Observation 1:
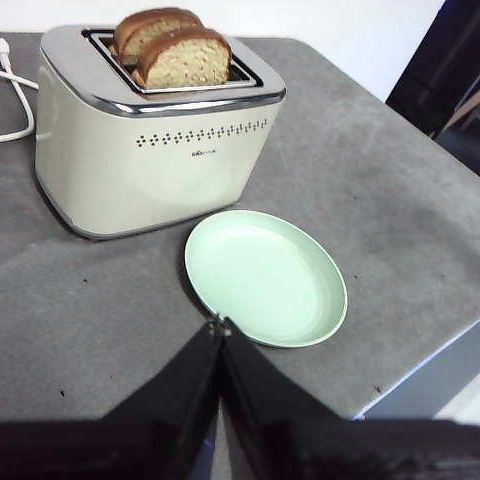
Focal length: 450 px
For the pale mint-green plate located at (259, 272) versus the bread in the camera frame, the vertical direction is down.
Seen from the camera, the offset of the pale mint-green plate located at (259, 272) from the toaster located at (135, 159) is 127 millimeters to the right, 115 millimeters down and 118 millimeters forward.
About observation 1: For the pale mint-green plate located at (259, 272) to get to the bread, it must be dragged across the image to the left.
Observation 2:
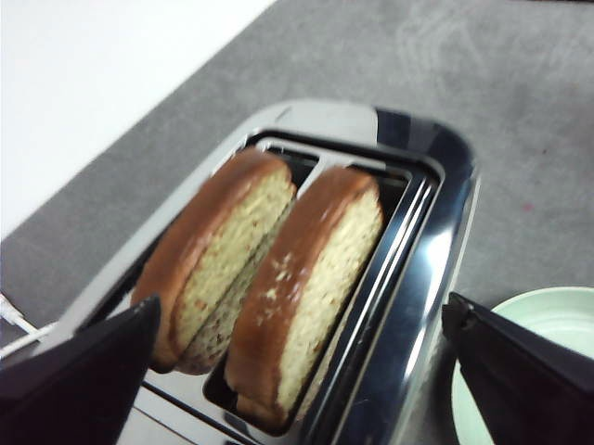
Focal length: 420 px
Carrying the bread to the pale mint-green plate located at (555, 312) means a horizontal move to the right in the frame.
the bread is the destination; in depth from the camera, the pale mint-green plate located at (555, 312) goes closer
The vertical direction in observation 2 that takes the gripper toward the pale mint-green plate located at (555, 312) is down.
